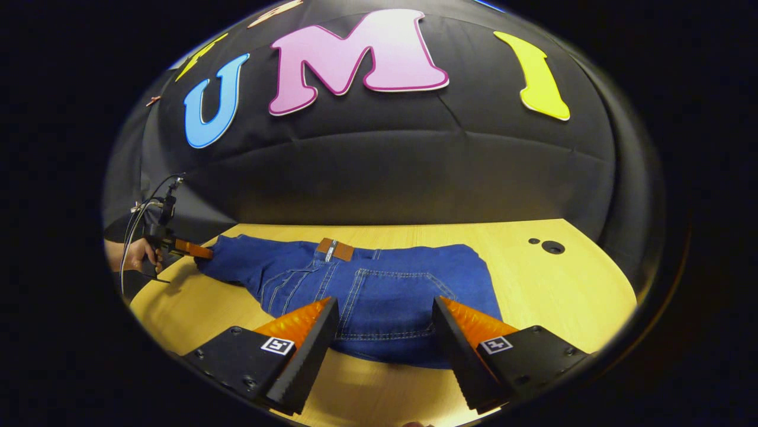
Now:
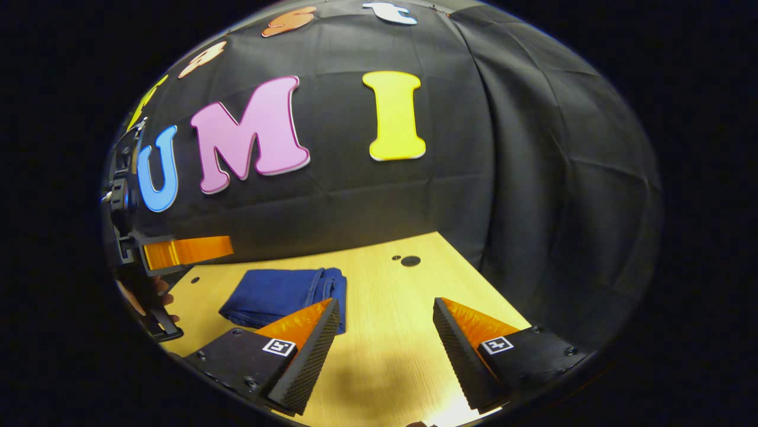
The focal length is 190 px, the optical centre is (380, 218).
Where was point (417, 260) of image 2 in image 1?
[560, 247]
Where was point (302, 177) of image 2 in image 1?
[432, 105]
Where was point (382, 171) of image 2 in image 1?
[531, 125]
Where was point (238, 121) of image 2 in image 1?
[343, 36]
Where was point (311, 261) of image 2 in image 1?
[410, 233]
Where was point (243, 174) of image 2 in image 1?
[341, 88]
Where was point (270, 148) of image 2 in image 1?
[391, 63]
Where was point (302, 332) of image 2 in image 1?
on the gripper
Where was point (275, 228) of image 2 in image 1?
[372, 172]
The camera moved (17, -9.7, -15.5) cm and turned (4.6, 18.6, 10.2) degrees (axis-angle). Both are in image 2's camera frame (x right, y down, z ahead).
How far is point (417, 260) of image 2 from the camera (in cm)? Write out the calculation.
Match in image 1: (560, 247)
Lens distortion: too large to triangulate
Depth ≈ 51.8 cm
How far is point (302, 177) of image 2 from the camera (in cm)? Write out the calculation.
Match in image 1: (432, 105)
Lens distortion: too large to triangulate
Depth ≈ 47.3 cm
